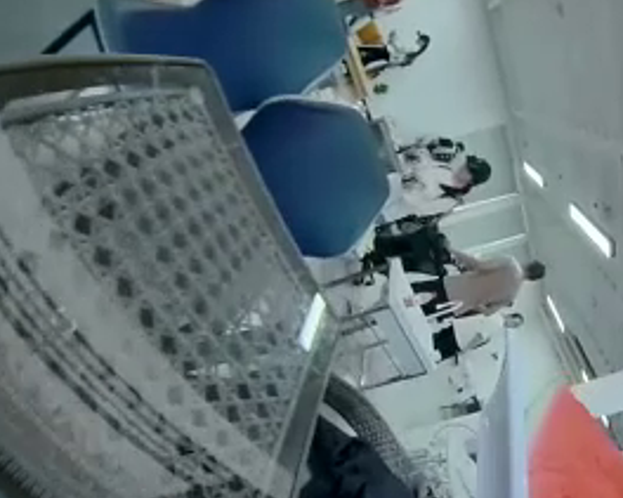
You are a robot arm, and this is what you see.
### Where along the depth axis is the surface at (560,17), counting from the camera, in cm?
302.8

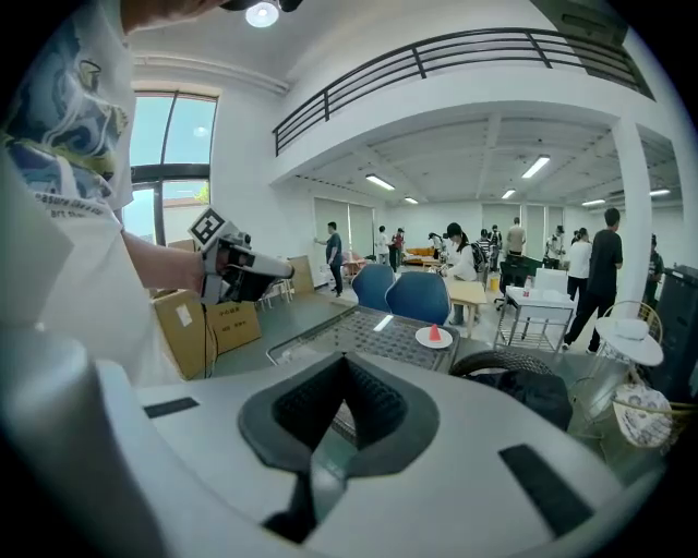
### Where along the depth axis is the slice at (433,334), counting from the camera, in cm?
61.9

